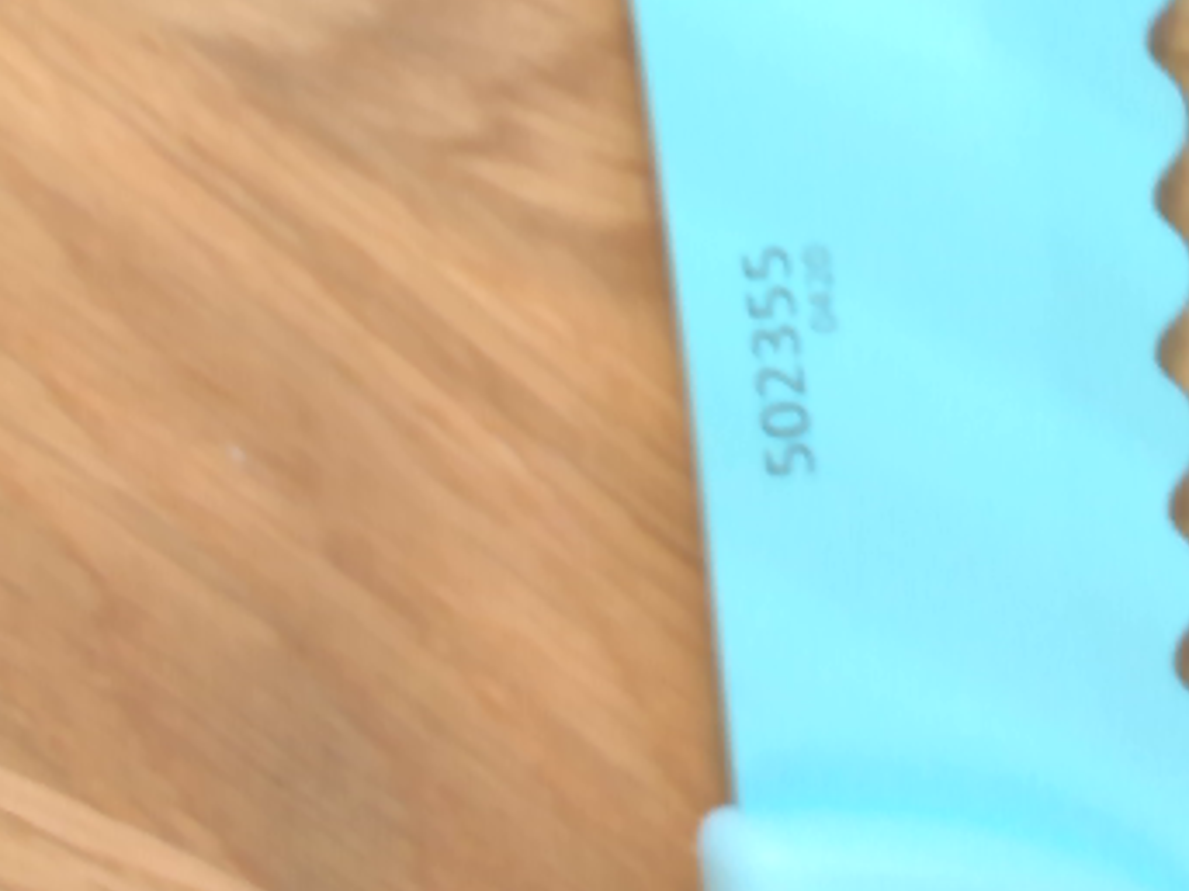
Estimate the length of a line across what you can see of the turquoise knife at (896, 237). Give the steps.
Actual size ≈ 3.2 cm
Edge pixels: (675, 259), (1155, 213)
Size in pixels = √((1155 − 675)² + (259 − 213)²) = 482 px
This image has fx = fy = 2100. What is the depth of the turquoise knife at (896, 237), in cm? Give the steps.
Depth = focal length × actual size / size in pixels = 2100 × 3.2 / 482 = 13.9 cm
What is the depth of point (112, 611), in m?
0.140
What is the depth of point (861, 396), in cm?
13.7
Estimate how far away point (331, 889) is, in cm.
14.1
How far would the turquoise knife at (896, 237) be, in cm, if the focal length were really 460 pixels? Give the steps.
Depth = focal length × actual size / size in pixels = 460 × 3.2 / 482 = 3.1 cm
